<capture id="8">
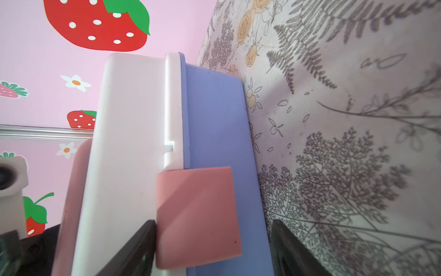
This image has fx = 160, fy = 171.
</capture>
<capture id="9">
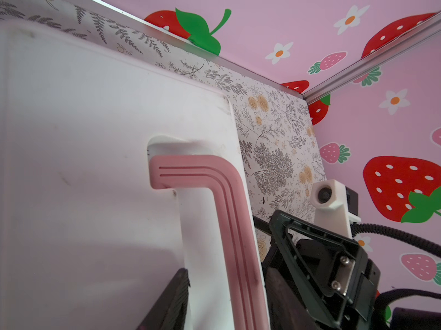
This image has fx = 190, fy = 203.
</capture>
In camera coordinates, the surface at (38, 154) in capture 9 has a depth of 0.079 meters.
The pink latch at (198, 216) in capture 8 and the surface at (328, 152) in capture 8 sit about 0.082 meters from each other.
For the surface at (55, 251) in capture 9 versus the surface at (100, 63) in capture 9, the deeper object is the surface at (100, 63) in capture 9.
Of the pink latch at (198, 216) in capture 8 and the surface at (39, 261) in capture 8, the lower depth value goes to the pink latch at (198, 216) in capture 8.
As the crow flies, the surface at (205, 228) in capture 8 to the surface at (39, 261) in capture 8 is 0.159 meters.
